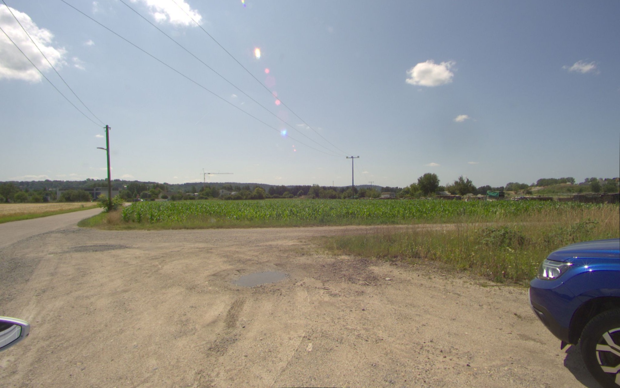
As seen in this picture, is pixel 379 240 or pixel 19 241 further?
pixel 19 241

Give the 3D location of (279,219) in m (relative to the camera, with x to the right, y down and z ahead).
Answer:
(-1.61, 0.99, 16.80)

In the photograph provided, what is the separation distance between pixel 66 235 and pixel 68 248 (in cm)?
416

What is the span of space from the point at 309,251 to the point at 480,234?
4510 millimetres

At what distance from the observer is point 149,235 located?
12772 millimetres

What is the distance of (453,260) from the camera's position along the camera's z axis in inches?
266

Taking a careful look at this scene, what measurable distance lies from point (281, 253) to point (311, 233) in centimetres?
476

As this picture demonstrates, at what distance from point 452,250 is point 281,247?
4827 millimetres

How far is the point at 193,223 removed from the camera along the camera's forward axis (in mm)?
15302

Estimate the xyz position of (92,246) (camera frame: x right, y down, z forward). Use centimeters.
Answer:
(-687, 140, 1001)

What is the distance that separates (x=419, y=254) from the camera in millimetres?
7431

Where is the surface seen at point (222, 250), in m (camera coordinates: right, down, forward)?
(-2.51, 1.37, 9.06)

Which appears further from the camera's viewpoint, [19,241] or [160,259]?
[19,241]

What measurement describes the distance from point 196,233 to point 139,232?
2709 mm

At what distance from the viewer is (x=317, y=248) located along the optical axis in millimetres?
9467

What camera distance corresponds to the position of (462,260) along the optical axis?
648 centimetres

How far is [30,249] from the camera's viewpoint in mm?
9235

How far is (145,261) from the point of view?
25.0ft

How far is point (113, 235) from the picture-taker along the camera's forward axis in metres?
12.5

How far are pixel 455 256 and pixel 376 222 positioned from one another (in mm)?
9394

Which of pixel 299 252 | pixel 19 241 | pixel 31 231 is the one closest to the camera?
pixel 299 252

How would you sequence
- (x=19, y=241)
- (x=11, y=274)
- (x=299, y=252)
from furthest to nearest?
1. (x=19, y=241)
2. (x=299, y=252)
3. (x=11, y=274)

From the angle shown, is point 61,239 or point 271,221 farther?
point 271,221
